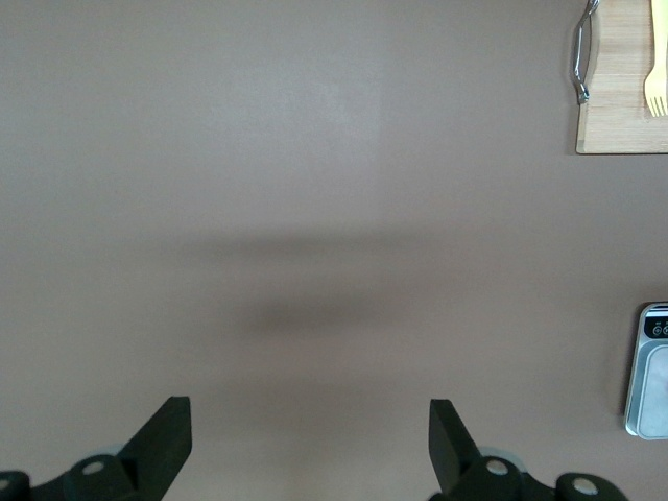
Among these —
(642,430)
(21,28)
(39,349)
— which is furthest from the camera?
(642,430)

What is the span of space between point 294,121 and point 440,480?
427 millimetres

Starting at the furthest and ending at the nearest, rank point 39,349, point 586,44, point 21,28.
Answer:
1. point 39,349
2. point 586,44
3. point 21,28

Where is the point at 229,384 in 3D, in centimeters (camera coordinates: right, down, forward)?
(-14.6, 17.5, 54.6)

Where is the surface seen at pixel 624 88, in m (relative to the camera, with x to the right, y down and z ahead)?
(0.352, -0.204, 0.490)

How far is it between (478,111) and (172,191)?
38.4 cm

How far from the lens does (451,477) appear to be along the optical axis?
0.394ft

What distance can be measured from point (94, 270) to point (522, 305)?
56.0 centimetres

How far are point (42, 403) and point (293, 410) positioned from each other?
335mm

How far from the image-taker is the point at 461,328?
55.1 centimetres

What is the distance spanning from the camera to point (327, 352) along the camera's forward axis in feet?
1.79

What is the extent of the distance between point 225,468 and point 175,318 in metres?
0.23

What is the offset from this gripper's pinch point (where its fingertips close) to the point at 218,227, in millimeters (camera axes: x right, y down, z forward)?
(-136, -97, 336)

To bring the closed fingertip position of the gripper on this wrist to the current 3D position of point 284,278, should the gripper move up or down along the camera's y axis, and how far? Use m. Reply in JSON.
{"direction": "up", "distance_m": 0.033}

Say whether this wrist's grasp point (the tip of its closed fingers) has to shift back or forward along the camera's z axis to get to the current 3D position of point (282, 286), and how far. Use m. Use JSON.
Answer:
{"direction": "forward", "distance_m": 0.357}

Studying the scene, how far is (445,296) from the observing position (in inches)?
21.23

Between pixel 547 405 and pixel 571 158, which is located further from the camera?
pixel 547 405

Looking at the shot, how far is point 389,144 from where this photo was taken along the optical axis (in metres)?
0.49

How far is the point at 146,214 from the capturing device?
0.49 meters

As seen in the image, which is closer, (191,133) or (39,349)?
(191,133)

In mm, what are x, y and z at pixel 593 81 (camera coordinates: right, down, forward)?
(312, -211, 488)

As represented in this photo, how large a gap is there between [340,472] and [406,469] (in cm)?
9.7

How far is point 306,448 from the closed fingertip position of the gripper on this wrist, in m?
0.47

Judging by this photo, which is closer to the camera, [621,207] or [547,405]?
[621,207]

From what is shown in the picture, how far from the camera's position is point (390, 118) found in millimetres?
486

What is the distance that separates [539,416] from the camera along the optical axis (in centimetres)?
58.9

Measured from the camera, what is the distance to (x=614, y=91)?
1.610ft
